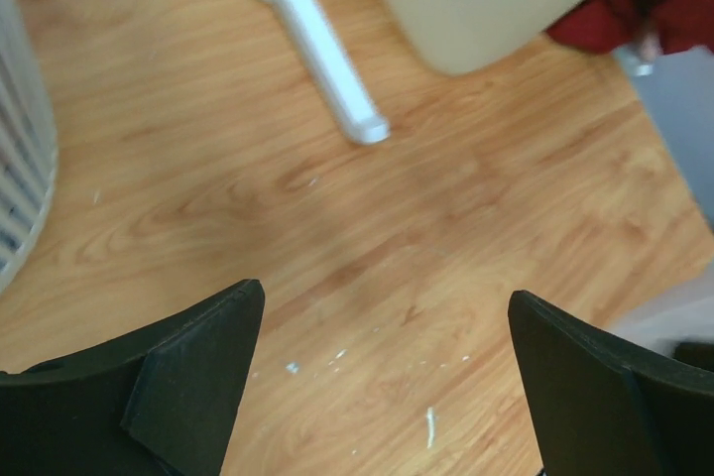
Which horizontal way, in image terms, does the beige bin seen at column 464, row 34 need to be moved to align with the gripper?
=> Left.
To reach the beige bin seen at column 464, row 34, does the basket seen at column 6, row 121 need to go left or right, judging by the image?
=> Right.
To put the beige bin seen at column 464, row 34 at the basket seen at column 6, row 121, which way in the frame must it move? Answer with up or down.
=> Down.
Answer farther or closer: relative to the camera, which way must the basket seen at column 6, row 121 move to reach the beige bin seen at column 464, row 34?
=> Farther.
